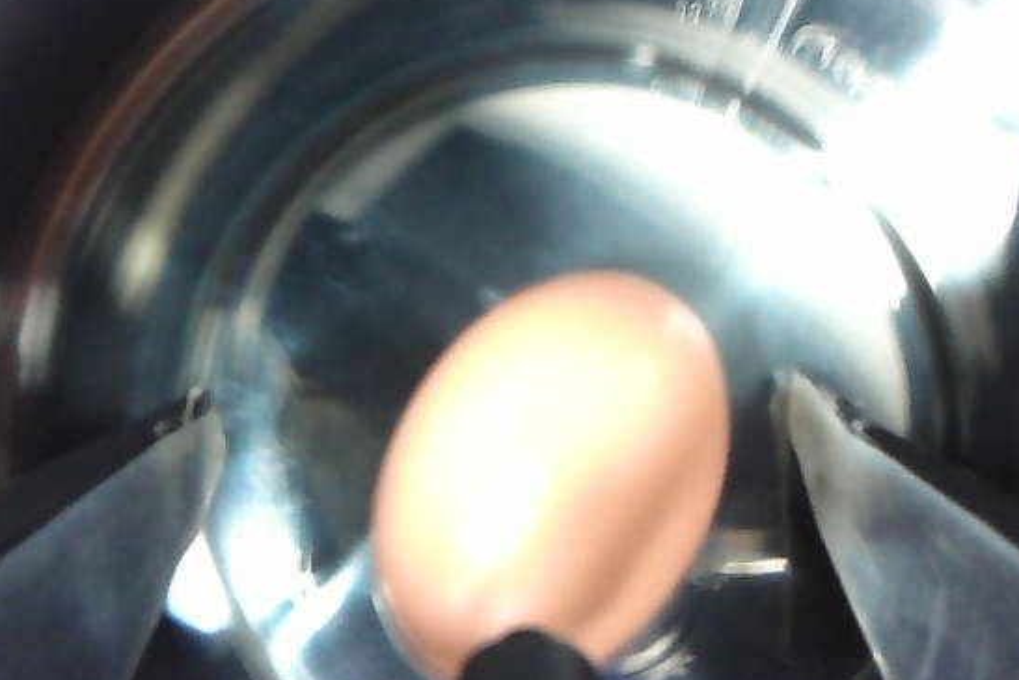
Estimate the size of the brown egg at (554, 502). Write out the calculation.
Physical size ≈ 4.3 cm
Opposite edges: (523, 291), (575, 643)
Size in the image = √((575 − 523)² + (643 − 291)²) = 356 px
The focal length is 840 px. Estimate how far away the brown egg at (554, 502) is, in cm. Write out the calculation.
Depth = focal length × physical size / size in the image = 840 × 4.3 / 356 = 10.1 cm
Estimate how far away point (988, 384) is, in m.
0.139
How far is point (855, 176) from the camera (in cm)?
15.2
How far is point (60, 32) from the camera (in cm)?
12.4
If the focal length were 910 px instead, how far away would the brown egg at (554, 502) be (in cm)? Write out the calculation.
Depth = focal length × physical size / size in the image = 910 × 4.3 / 356 = 11.0 cm
